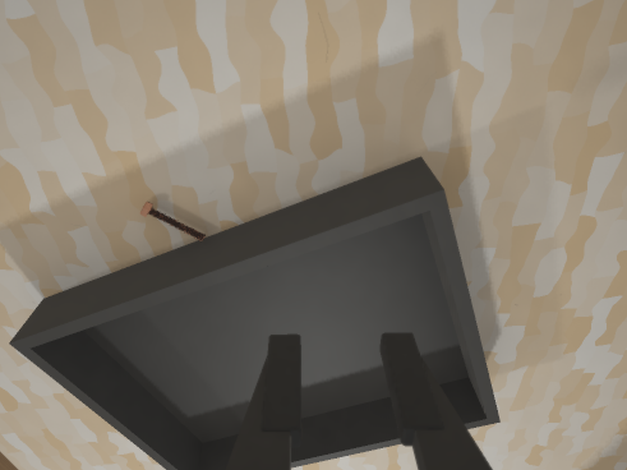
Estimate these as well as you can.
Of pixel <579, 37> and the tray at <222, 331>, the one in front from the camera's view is pixel <579, 37>.
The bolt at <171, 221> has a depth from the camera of 6.8 inches.
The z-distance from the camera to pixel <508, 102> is 6.1 inches.
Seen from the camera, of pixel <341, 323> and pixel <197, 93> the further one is pixel <341, 323>.
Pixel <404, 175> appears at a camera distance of 6.2 inches.
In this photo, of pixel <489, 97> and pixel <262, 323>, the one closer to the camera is pixel <489, 97>.
